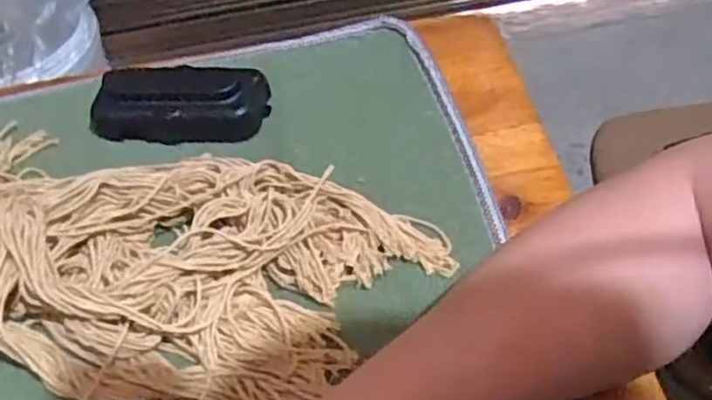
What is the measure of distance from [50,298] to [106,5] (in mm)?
1409

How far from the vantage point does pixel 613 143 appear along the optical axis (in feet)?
2.595

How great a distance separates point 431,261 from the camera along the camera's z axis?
357 mm

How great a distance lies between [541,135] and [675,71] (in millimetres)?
1298

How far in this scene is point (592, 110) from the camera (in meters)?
1.466

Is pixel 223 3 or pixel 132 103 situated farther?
pixel 223 3

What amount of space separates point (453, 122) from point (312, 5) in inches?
52.77

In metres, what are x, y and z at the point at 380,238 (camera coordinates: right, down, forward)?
(0.013, 0.020, 0.358)

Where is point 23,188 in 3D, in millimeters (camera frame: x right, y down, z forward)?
(-180, -6, 380)

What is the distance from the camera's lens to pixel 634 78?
152.3 centimetres

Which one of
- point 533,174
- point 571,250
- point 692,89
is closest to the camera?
point 571,250

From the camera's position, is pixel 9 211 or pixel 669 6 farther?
pixel 669 6

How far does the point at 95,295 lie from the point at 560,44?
4.624 ft

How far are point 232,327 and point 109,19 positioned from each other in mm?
1449

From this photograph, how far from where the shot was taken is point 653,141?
79.1cm

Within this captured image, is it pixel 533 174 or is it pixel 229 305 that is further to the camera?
pixel 533 174

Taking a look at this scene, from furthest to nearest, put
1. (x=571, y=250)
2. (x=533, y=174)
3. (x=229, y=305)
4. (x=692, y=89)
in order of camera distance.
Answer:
(x=692, y=89), (x=533, y=174), (x=229, y=305), (x=571, y=250)

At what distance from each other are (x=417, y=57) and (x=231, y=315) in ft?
0.740

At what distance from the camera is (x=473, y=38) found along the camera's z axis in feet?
1.613

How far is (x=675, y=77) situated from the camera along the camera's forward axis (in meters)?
1.539

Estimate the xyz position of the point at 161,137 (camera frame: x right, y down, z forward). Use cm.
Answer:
(-11.9, -3.9, 43.0)

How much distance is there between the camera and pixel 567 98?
1.468 m

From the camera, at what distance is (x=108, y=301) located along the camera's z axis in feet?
1.068
